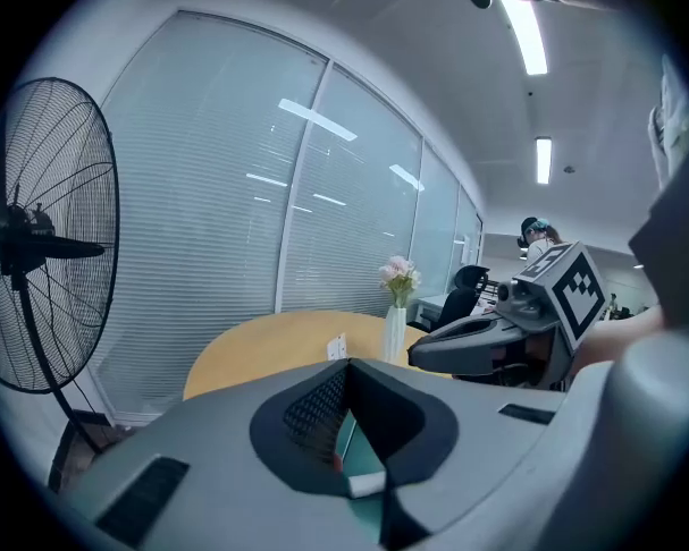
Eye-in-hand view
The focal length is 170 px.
Of pixel column 464, row 234 and pixel column 266, row 204, the camera is closer to pixel column 266, row 204.
Taking depth into account, pixel column 393, row 141 and pixel column 282, row 154 are 94.7 cm apart.
Between pixel column 471, row 180 and pixel column 254, row 124, the greater distance from the camera belongs to pixel column 471, row 180.
Pixel column 393, row 141 lies at roughly 114.0 cm from the camera.
From the viewpoint of this photo, pixel column 410, row 332 is 85.5 cm away.
